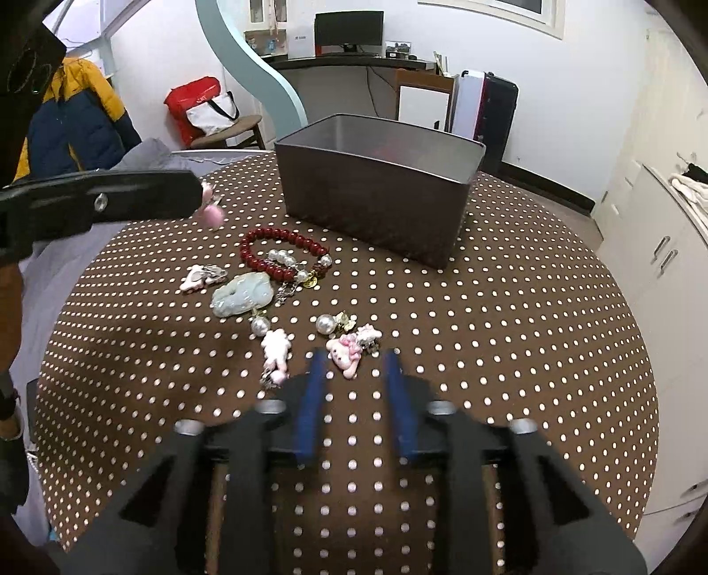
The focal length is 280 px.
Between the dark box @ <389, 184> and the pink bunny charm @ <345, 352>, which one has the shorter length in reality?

The pink bunny charm.

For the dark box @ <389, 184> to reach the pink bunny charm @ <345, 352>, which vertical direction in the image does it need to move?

Down.

